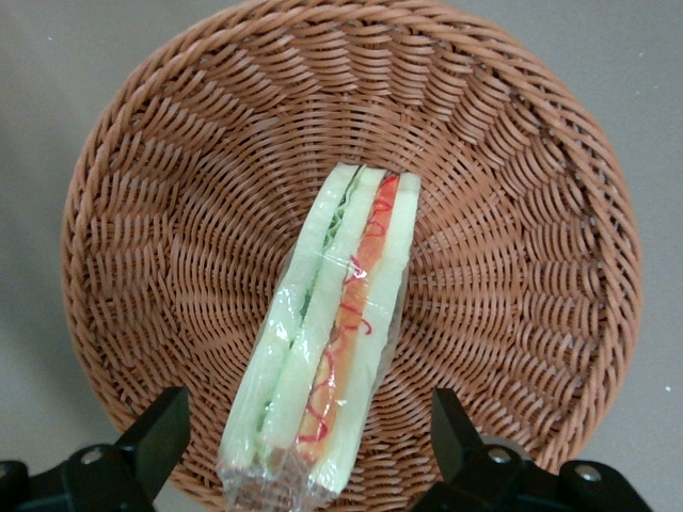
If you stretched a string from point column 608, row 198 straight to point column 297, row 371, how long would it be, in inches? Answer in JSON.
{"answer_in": 6.3}
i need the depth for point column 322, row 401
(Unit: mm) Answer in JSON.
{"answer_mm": 151}
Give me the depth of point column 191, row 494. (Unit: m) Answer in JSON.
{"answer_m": 0.241}
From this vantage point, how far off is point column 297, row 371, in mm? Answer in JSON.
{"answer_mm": 154}
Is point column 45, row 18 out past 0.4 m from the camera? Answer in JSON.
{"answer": false}
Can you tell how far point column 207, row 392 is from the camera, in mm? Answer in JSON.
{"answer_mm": 265}
